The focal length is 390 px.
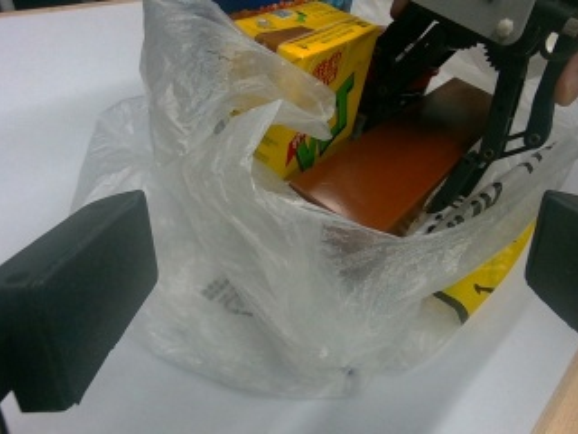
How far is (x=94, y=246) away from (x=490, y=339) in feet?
0.651

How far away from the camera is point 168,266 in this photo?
0.212 m

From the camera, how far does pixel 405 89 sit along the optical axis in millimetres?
244

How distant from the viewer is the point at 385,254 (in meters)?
0.139

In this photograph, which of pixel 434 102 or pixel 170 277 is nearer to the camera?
pixel 170 277

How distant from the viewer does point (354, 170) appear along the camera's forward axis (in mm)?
192

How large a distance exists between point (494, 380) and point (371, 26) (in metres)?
0.181

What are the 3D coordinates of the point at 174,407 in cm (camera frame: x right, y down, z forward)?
(-4.7, 7.8, 16.3)

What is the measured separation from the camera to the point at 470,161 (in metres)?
0.206

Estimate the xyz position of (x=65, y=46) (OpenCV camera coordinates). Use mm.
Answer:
(-200, -154, 364)

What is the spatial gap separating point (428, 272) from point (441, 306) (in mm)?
58

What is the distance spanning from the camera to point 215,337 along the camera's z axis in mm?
188

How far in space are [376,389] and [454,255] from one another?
7.2cm

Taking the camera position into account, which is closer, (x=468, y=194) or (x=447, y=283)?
(x=447, y=283)

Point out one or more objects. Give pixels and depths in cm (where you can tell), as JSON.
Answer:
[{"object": "yellow carton", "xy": [315, 67]}, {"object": "bag", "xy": [230, 272]}, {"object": "brown box", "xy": [387, 163], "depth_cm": 20.0}]

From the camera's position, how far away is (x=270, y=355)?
0.602ft

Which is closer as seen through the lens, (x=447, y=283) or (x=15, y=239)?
(x=447, y=283)

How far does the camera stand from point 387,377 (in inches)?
7.04
